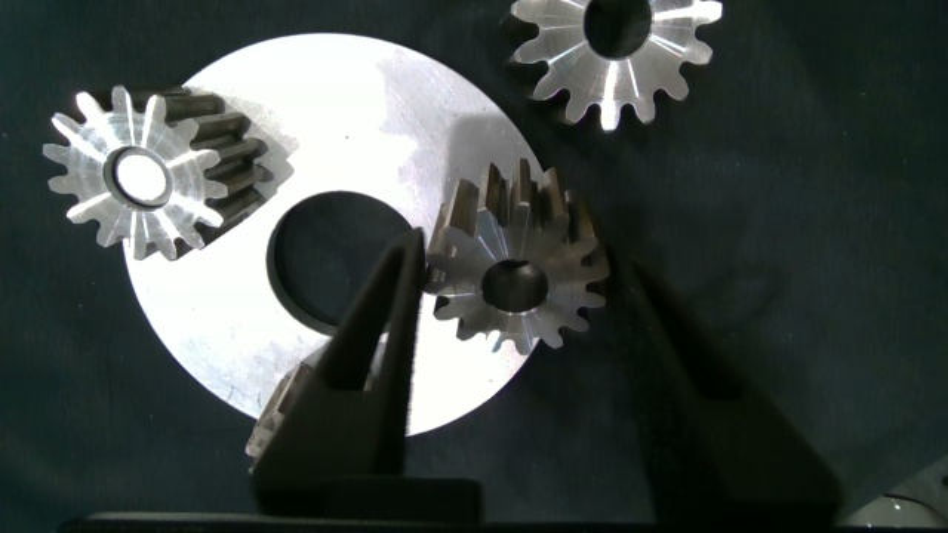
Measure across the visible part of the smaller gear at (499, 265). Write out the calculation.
Real span ≈ 3.9 cm
Endpoints: (432, 294), (591, 228)
Span in the image = √((591 - 432)² + (294 - 228)²) = 172 px
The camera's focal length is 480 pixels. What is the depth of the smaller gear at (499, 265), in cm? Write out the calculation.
Distance from the camera = focal length · real span / span in the image = 480 · 3.9 / 172 = 10.9 cm
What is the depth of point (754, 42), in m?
0.142
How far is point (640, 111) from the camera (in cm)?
11.9
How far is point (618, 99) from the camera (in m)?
0.117
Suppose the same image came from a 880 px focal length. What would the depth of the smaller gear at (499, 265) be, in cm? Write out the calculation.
Distance from the camera = focal length · real span / span in the image = 880 · 3.9 / 172 = 20.0 cm
